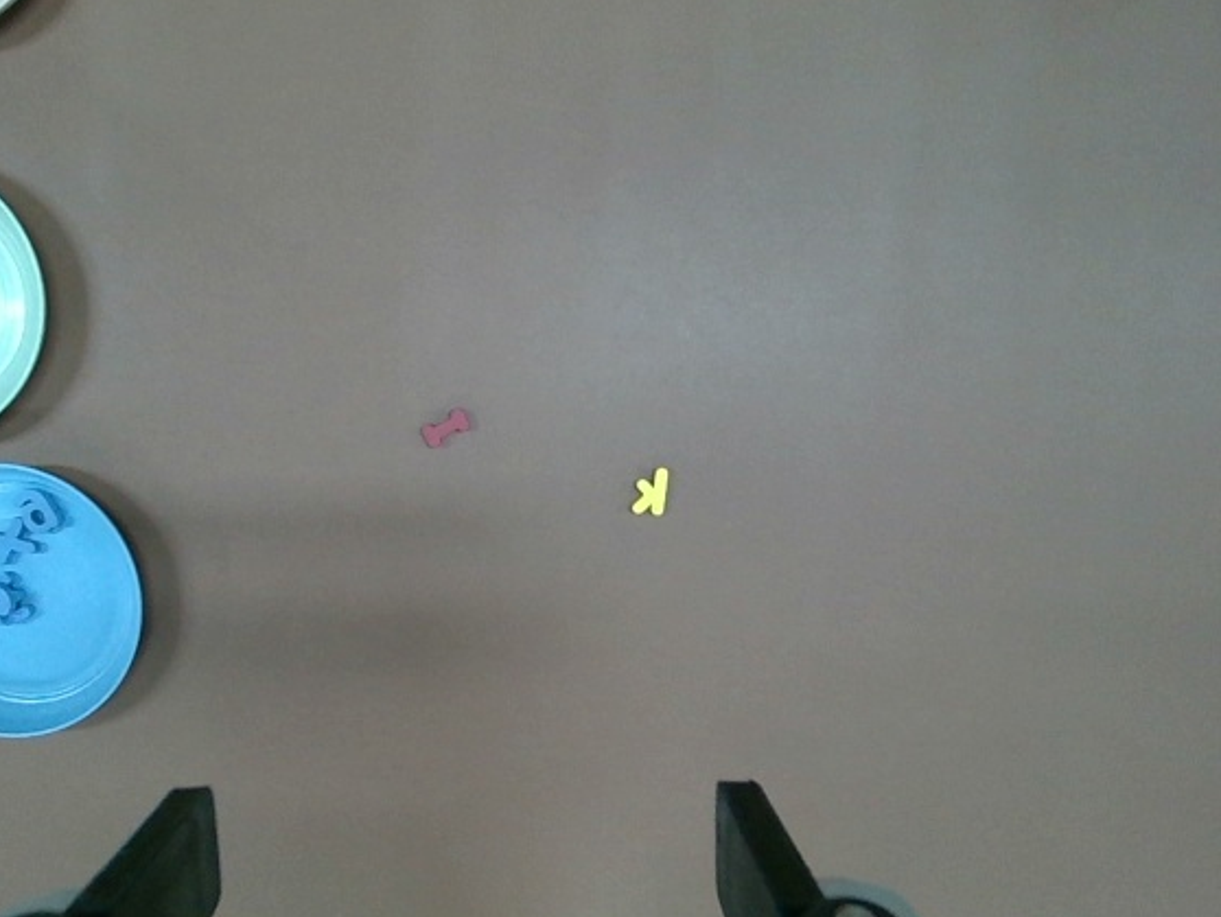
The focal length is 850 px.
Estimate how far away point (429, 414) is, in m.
0.595
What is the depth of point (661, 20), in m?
0.559
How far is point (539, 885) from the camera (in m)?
0.636
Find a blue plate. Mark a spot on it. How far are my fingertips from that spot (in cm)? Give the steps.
Where the fingertips would meet: pixel (469, 795), depth ≈ 16.4 cm
Blue plate: pixel (3, 592), depth ≈ 60.2 cm
Ahead = object depth - fingertip depth = 60.2 - 16.4 = 43.8 cm
Right of the fingertips ≈ -36.4 cm
Down from the fingertips ≈ 1.5 cm
Distance = √(ahead² + right² + down²) = √(43.8² + (-36.4)² + 1.5²) = 57.0 cm
